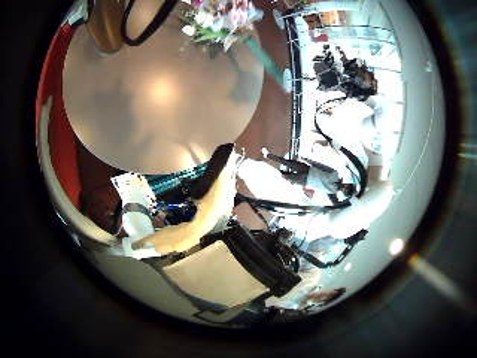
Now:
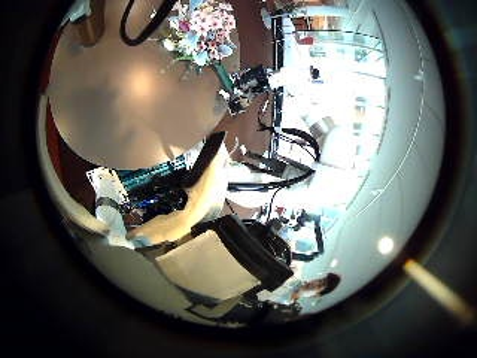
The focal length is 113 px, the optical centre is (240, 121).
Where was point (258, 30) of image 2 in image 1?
[272, 31]
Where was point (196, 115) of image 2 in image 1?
[225, 120]
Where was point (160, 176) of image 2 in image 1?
[189, 180]
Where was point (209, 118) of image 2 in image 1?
[237, 122]
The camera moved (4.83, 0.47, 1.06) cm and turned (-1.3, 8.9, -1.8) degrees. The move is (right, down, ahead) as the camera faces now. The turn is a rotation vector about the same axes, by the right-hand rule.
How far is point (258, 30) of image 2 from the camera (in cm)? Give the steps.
In image 1: (272, 31)
Lens distortion: too large to triangulate
Depth ≈ 212.0 cm
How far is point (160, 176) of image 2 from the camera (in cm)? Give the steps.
In image 1: (189, 180)
Lens distortion: too large to triangulate
Depth ≈ 40.4 cm
